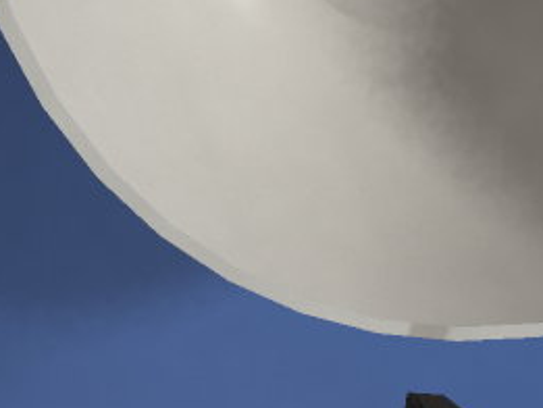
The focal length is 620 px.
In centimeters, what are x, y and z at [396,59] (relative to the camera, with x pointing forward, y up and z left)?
(16.0, 3.7, -3.1)

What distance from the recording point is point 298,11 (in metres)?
0.15

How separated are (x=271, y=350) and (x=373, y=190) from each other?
0.07 metres

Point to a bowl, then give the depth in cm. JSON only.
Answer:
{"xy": [390, 32], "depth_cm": 15.9}

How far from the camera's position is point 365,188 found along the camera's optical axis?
14.6cm

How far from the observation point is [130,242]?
7.06 inches

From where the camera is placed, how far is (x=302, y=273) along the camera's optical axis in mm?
123

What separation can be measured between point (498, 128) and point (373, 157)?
0.03 metres

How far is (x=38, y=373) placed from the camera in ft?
0.64

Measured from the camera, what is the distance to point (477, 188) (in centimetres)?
14.8

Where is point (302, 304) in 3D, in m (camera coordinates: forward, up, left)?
(0.118, -0.019, -0.006)

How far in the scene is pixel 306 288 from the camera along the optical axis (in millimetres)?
120

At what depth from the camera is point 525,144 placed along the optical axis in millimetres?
152
